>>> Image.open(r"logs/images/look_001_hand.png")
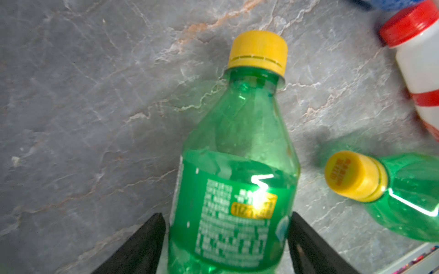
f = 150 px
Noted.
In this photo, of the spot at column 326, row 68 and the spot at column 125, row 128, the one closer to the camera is the spot at column 125, row 128.
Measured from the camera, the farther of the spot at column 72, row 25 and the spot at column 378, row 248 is the spot at column 378, row 248.
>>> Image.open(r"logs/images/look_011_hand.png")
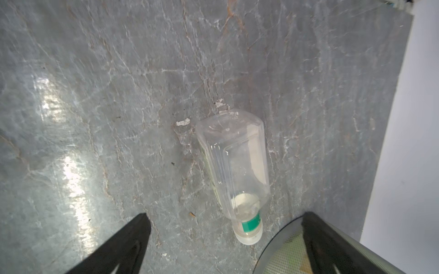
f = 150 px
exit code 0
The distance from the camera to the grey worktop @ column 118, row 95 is 14 cm.
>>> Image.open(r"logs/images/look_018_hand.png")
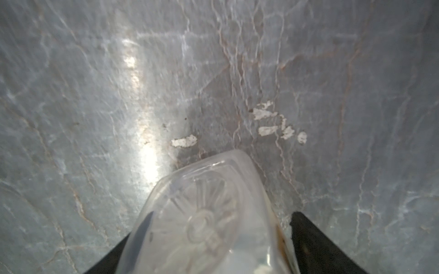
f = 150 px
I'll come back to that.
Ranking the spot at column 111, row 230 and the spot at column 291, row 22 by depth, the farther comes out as the spot at column 111, row 230.
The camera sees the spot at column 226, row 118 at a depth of 9 cm.
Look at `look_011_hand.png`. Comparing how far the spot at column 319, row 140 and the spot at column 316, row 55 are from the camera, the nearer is the spot at column 316, row 55.
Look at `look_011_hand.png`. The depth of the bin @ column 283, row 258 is 25 cm.
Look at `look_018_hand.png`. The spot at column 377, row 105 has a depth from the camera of 8 cm.
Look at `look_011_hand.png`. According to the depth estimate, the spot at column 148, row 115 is 16 cm from the camera.
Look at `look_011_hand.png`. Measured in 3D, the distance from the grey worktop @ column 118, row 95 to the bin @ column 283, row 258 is 32 cm.
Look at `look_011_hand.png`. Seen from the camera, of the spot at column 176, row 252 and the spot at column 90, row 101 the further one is the spot at column 176, row 252.
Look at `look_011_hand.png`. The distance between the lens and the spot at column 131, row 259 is 8 cm.
